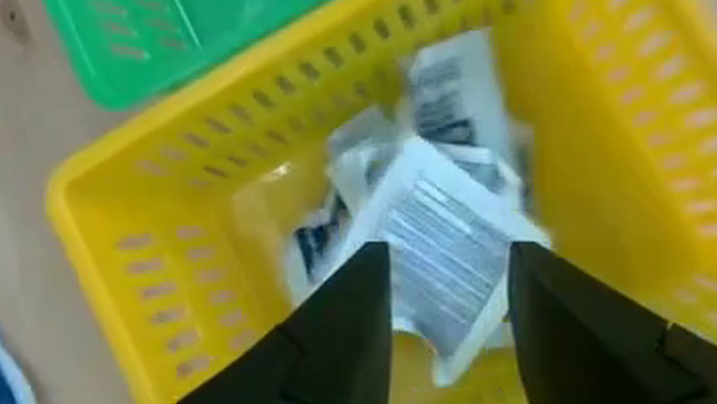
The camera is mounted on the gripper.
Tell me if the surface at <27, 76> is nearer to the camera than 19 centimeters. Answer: no
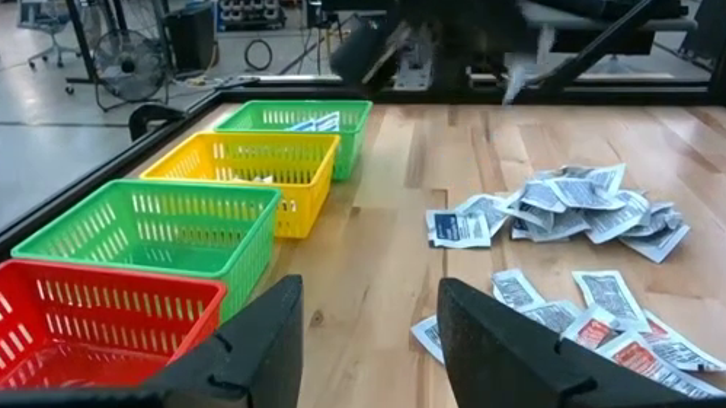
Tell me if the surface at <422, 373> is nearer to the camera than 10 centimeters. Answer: no
